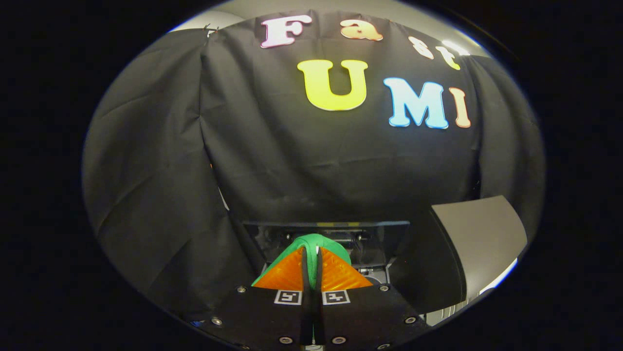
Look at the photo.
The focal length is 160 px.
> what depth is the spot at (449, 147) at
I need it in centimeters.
67.1 centimeters
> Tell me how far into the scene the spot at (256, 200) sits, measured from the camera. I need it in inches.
29.7 inches
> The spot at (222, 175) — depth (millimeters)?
638 millimeters
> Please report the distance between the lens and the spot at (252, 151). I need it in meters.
0.660 meters
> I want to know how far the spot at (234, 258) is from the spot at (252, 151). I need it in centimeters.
64.8 centimeters
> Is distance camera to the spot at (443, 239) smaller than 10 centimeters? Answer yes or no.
no
